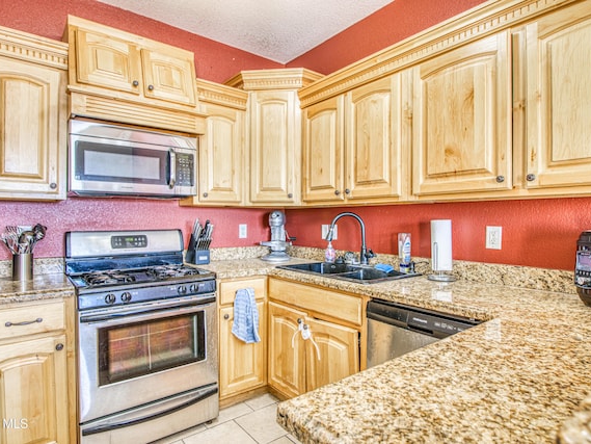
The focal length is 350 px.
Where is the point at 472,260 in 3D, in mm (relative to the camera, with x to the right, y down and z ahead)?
(971, 212, 1960)

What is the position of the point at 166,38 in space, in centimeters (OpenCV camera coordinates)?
(-98, -139, 266)

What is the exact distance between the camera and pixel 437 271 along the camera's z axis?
201 centimetres

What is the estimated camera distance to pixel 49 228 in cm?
214

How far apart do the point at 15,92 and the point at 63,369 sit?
4.77 ft

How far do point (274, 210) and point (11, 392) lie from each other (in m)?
2.11

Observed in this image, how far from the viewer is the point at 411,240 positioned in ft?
7.36

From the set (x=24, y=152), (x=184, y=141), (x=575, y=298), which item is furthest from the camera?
(x=184, y=141)

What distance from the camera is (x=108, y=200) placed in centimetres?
236

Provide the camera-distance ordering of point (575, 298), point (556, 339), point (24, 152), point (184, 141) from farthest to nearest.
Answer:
point (184, 141), point (24, 152), point (575, 298), point (556, 339)

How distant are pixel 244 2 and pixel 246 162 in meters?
1.08

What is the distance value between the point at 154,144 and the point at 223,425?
179cm

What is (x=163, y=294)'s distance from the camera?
1922 millimetres

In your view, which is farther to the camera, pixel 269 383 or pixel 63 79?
pixel 269 383

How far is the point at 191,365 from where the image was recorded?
203 centimetres

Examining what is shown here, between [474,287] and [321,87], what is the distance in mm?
1579

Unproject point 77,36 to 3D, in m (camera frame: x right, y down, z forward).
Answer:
(-1.22, -1.03, 1.94)

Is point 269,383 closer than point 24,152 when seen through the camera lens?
No

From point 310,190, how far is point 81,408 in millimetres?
1828

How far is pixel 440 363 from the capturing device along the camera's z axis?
2.48 ft

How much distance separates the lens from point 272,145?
8.66 ft

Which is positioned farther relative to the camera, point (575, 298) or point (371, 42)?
point (371, 42)

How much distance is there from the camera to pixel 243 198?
267cm
